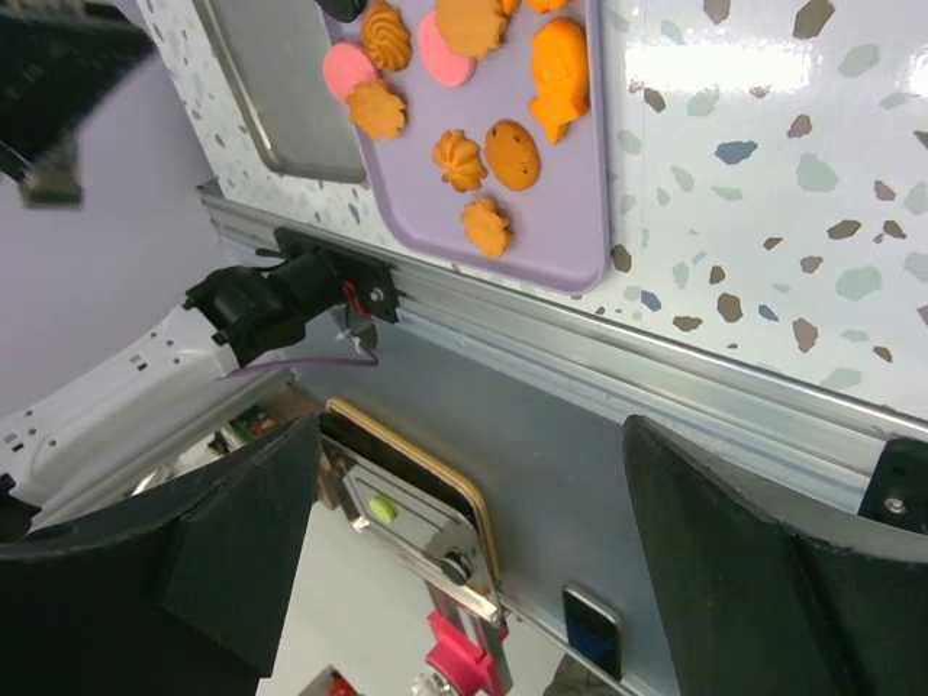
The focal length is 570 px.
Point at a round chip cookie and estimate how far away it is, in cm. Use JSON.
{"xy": [511, 151], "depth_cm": 35.3}
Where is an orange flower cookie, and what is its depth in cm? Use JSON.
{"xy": [384, 35], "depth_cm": 36.2}
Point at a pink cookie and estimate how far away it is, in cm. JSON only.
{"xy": [350, 68], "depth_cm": 40.2}
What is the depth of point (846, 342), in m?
0.288
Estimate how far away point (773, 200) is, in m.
0.274
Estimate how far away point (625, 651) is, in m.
0.657
